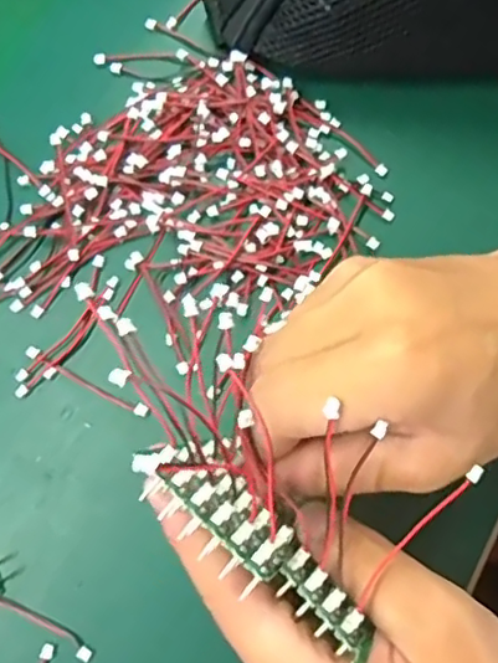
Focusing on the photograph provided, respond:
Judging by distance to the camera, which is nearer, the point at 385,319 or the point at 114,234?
the point at 385,319

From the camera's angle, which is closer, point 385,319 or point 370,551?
point 385,319

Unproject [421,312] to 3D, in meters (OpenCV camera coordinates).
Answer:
(0.048, -0.006, 0.189)

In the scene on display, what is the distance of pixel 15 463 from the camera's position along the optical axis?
0.307m

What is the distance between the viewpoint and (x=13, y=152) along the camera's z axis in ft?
1.098

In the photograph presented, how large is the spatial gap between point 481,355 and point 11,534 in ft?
0.682

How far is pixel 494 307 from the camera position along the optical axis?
0.666ft

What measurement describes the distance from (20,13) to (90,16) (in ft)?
0.110

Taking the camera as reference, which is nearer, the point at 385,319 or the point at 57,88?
the point at 385,319

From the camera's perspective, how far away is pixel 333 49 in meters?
0.309

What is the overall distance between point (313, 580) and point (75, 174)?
0.211m

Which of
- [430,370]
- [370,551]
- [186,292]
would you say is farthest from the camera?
[186,292]

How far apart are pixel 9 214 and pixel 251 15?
5.47 inches

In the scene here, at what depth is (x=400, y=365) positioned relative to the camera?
18.2 cm

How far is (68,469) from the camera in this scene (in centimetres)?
30.6

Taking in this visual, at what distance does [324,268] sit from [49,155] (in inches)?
5.33

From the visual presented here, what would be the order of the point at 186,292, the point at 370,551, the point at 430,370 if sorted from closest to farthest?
the point at 430,370 → the point at 370,551 → the point at 186,292

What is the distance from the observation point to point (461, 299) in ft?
0.656

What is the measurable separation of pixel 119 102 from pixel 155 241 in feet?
0.236

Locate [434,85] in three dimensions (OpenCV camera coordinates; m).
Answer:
(0.088, -0.117, 0.323)

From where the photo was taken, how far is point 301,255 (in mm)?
312

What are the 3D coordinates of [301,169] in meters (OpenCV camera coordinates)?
(0.025, -0.074, 0.316)

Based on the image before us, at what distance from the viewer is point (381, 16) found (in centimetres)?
29.0
